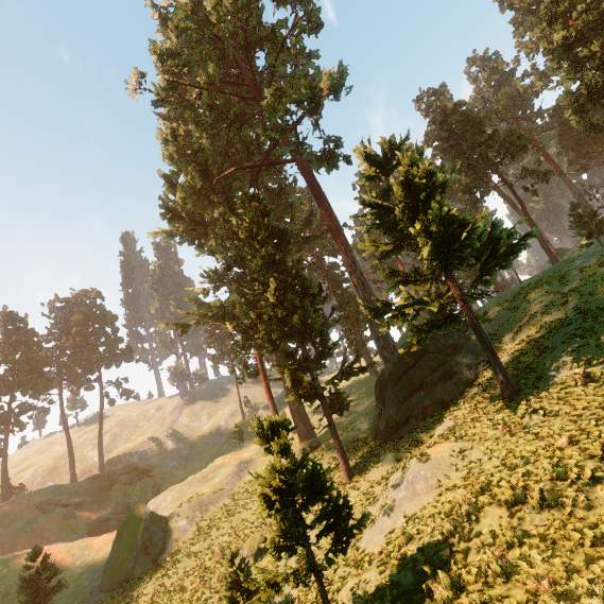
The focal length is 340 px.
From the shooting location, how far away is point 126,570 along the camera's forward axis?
26038mm

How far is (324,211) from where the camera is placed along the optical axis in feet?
104

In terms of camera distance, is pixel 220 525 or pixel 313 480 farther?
pixel 220 525

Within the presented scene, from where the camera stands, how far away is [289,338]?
25.9 meters

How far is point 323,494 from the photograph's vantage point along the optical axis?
32.4ft

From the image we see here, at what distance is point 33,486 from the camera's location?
6101 centimetres

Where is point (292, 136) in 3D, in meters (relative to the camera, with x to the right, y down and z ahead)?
(-0.72, -12.14, 24.94)

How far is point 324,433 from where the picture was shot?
1569 inches

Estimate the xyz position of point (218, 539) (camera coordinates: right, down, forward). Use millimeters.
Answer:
(-6333, 17910, 25423)

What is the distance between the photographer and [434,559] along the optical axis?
9.51 meters

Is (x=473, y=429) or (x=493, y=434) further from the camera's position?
(x=473, y=429)

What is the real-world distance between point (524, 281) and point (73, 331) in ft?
236

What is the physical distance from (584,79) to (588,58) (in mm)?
2537

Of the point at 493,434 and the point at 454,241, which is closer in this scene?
the point at 493,434

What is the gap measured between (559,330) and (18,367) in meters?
70.1

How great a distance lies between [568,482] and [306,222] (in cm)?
3586

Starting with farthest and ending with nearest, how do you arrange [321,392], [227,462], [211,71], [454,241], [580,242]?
[580,242] → [227,462] → [211,71] → [321,392] → [454,241]

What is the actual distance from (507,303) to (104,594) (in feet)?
133

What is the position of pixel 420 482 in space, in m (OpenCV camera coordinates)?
(5.01, 7.61, 14.37)

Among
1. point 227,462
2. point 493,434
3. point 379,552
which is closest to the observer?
point 379,552

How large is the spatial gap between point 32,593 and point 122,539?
6.35 meters

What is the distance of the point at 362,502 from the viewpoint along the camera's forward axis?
18.5 meters

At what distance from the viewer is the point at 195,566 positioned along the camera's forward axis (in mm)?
23142
